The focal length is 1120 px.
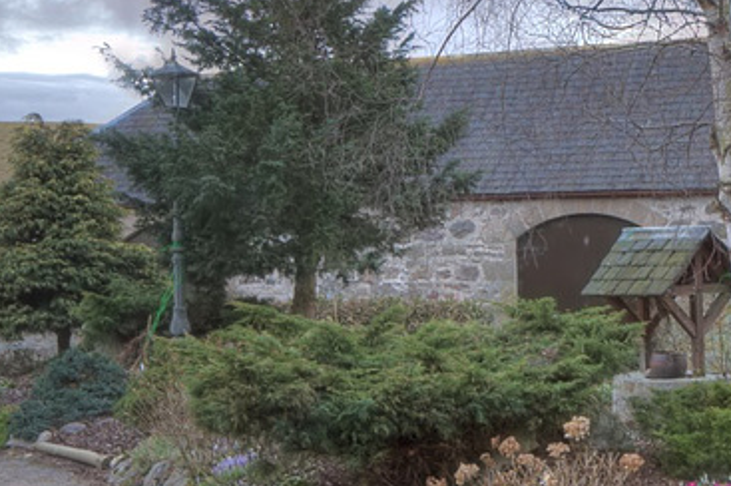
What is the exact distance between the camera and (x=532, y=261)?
1580cm

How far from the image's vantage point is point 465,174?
42.6ft

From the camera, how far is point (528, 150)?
16068mm

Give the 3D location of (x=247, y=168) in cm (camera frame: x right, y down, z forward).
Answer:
(-126, -80, 1224)

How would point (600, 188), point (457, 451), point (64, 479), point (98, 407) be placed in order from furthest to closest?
1. point (600, 188)
2. point (98, 407)
3. point (64, 479)
4. point (457, 451)

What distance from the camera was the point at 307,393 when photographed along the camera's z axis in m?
6.07

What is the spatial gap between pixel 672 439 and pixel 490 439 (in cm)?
115

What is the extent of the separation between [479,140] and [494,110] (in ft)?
2.23

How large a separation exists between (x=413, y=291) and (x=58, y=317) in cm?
499

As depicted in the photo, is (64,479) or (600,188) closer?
(64,479)

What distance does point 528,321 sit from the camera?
8186 millimetres

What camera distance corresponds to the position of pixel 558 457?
6.26m

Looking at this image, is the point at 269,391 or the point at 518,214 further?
the point at 518,214

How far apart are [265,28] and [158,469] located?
5.65 meters

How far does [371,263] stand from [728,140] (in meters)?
6.17

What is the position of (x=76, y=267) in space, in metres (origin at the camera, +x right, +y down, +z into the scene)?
(-3.69, 0.32, 14.72)

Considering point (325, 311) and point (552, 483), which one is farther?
point (325, 311)

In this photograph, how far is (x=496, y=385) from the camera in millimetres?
6378

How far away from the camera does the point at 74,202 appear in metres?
15.2

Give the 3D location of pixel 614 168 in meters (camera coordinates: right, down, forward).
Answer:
(3.43, -1.03, 15.27)

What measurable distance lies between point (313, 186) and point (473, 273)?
4.56 m

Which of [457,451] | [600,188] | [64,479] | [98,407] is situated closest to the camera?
[457,451]

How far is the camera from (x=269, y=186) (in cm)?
1206
